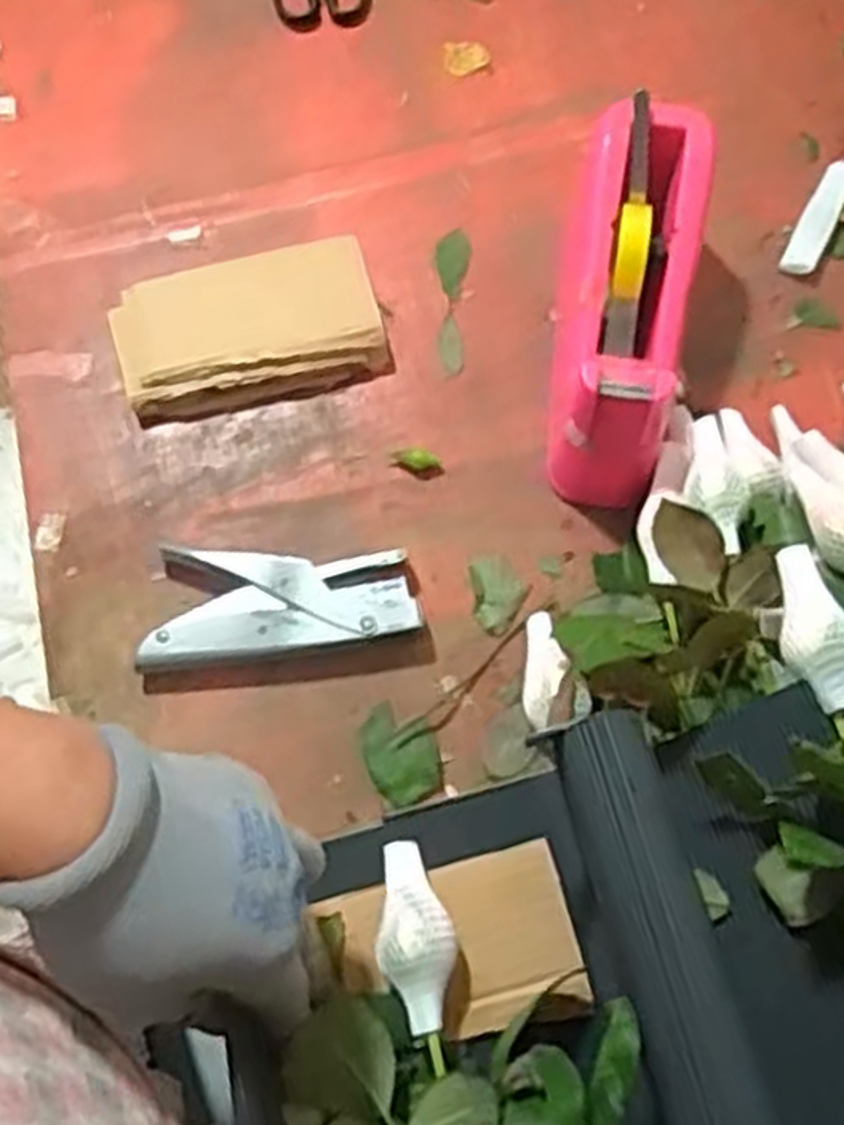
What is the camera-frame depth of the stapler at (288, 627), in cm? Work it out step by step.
Edges: (134, 655), (417, 600)
Physical span parallel to the image plane ≈ 16.0 cm
Span in pixels = √((417 - 134)² + (655 - 600)²) = 288 px
Focal length ≈ 1120 px
Depth = focal length × physical span / span in pixels = 1120 × 16.0 / 288 = 62.2 cm
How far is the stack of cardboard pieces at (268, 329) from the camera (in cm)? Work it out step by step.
Edges: (117, 362), (377, 301)
Physical span parallel to the image plane ≈ 16.0 cm
Span in pixels = √((377 - 117)² + (362 - 301)²) = 267 px
Depth = focal length × physical span / span in pixels = 1120 × 16.0 / 267 = 67.1 cm
